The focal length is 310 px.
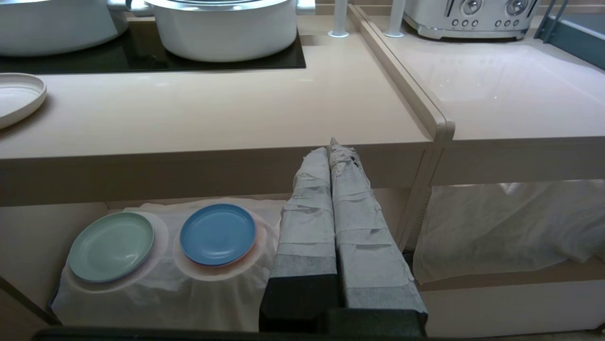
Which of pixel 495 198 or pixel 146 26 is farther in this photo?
pixel 146 26

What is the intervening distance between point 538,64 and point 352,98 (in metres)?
0.488

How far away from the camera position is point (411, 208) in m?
0.559

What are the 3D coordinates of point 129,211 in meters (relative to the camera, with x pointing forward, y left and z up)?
(0.838, 0.484, -0.106)

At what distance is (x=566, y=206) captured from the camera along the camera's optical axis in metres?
0.757

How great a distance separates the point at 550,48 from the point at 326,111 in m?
0.683

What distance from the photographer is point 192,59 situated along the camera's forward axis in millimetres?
643

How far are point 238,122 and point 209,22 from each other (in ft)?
0.794

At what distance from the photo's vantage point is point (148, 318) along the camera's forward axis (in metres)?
0.728

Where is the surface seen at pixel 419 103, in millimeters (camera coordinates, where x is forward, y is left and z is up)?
(492, -191, 113)

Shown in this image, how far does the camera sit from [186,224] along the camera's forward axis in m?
0.814

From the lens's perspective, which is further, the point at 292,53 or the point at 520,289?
the point at 520,289

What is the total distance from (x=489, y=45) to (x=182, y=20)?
29.39 inches

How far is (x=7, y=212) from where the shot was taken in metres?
0.636

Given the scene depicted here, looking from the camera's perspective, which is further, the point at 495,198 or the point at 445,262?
the point at 445,262

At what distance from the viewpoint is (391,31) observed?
2.642 feet

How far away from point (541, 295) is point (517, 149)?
0.650m

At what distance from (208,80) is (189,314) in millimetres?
561

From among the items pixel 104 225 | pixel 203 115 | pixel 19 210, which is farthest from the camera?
pixel 104 225

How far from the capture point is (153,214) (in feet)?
2.871

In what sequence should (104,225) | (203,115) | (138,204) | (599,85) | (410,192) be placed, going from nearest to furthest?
1. (203,115)
2. (410,192)
3. (599,85)
4. (104,225)
5. (138,204)

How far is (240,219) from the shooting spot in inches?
33.22

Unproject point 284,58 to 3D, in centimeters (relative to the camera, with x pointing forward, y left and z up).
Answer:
(67.1, 4.0, 25.5)
